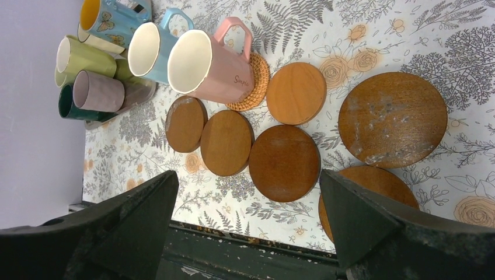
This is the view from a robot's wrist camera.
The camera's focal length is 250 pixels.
Q1. distance from fingertips to the woven coaster at (257, 76) in cm? No need to be exact.
A1. 27cm.

